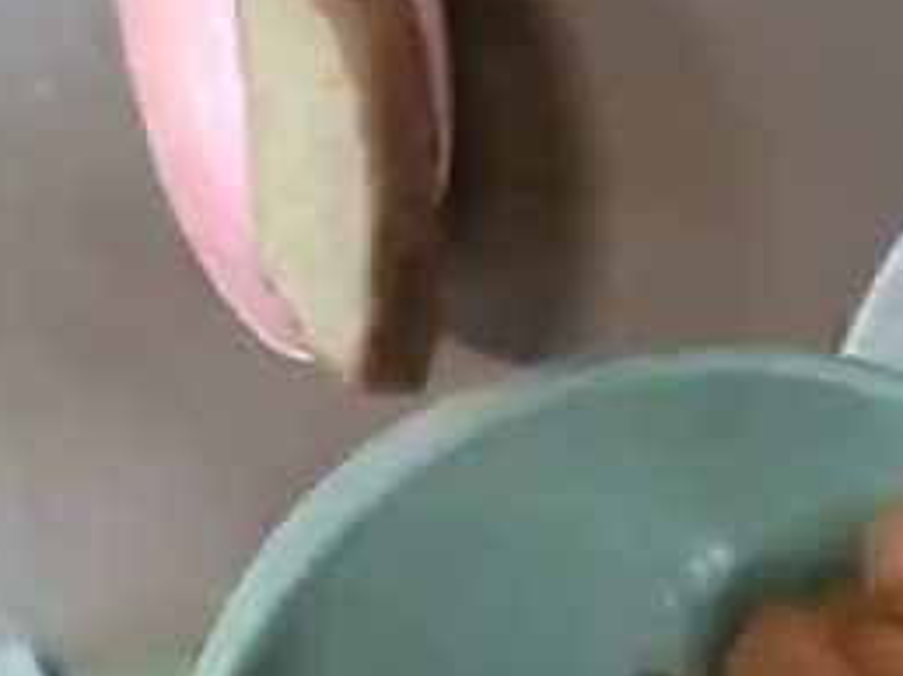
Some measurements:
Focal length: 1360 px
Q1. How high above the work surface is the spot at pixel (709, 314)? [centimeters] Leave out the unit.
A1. 0.0

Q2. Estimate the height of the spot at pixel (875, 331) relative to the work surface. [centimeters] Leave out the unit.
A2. 2.0

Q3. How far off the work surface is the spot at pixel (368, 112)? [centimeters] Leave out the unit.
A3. 5.3

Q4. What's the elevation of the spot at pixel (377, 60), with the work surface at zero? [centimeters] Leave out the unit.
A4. 4.8

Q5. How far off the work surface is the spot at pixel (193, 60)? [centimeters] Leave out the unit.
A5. 1.6

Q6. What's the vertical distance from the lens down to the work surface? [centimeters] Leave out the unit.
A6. 19.4

